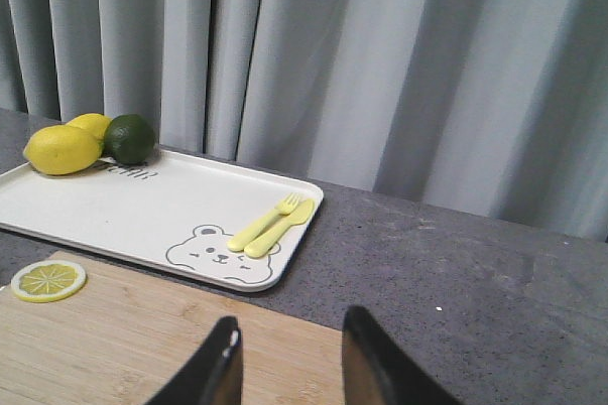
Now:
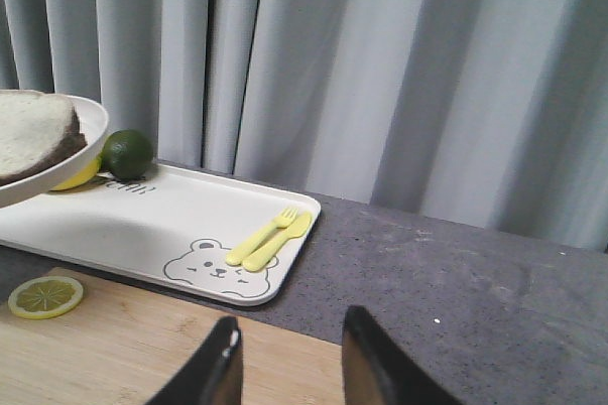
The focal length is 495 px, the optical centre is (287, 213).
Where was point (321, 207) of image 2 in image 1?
[323, 194]
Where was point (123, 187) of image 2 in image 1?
[125, 173]
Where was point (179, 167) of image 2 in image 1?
[182, 153]
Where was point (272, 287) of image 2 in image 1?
[275, 273]
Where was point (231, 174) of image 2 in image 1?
[233, 161]
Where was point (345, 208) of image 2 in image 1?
[348, 195]
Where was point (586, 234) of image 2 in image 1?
[589, 224]
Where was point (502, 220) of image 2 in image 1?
[504, 209]
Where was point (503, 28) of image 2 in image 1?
[510, 15]
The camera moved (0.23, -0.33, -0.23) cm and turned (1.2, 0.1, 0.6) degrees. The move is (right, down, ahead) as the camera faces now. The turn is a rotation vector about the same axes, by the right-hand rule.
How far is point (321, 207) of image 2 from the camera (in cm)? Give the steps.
In image 1: (323, 194)
Lens distortion: small
Corrected for the turn = (323, 194) rotated by (-1.2, -0.1, -0.6) degrees = (322, 204)
Shift in y = 204 − 207 = -3 px, too small to triangulate
Estimated depth ≈ 70.4 cm
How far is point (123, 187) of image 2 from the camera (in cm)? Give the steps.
In image 1: (125, 173)
Lens distortion: small
Corrected for the turn = (125, 173) rotated by (-1.2, -0.1, -0.6) degrees = (124, 185)
Shift in y = 185 − 187 = -2 px, too small to triangulate
Estimated depth ≈ 67.9 cm
